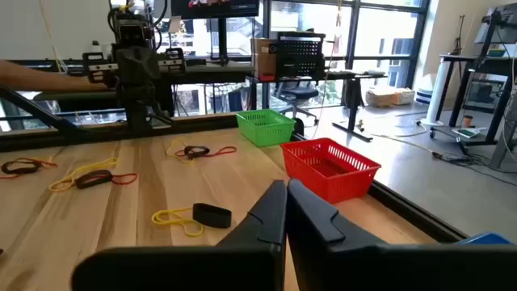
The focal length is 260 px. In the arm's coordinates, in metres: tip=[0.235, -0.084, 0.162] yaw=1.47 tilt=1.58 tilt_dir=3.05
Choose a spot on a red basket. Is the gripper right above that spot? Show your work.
Red basket: at (331, 164)
Spot straight below the gripper: below the image
Error right in the image ≈ 0.126 m
Error up in the image ≈ 0.381 m
Image right, in the arm's axes = (cos(yaw), sin(yaw)) = (cos(1.47), sin(1.47)) = (0.101, 0.995)
Image up, in the arm's axes = (-sin(yaw), cos(yaw)) = (-0.995, 0.101)
Move = error right × image right + error up × image up = 0.126 × (0.101, 0.995) + 0.381 × (-0.995, 0.101) = (-0.366, 0.164) m
Target = tip + move = (0.235, -0.084) + (-0.366, 0.164) = (-0.131, 0.080) m
Length of the move = √((-0.366)² + 0.164²) = 0.401 m
Lined up (within 0.02 m)? 0.401 ≥ 0.02, so no
